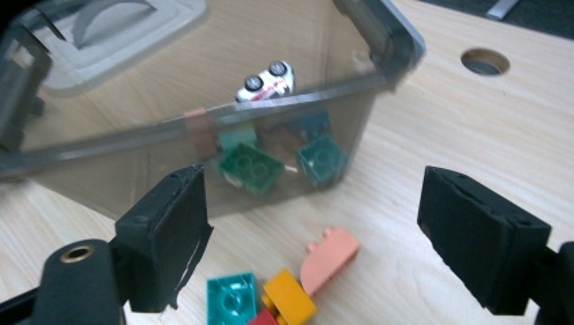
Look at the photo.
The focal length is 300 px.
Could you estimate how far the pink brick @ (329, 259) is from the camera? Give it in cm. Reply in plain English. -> In this image, the depth of the pink brick @ (329, 259) is roughly 19.0 cm.
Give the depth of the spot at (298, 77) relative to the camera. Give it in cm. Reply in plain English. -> In this image, the depth of the spot at (298, 77) is roughly 31.7 cm.
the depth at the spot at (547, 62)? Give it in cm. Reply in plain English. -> From the lens, the spot at (547, 62) is about 31.9 cm away.
